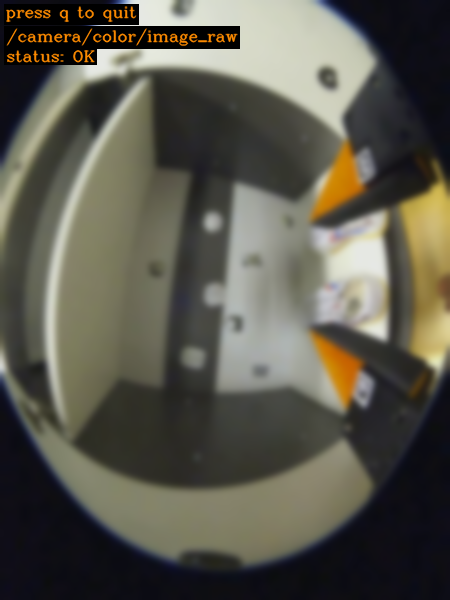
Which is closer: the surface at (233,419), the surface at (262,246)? The surface at (233,419).
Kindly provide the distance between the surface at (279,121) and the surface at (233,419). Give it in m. 0.493 m.
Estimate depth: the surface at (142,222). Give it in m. 0.360 m.
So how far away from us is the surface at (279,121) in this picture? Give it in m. 0.224 m.
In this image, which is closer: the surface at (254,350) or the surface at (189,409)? The surface at (189,409).
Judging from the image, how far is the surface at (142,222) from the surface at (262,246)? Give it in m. 0.305 m.
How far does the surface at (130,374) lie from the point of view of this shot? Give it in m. 0.335 m.
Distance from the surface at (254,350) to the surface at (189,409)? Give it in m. 0.196 m.
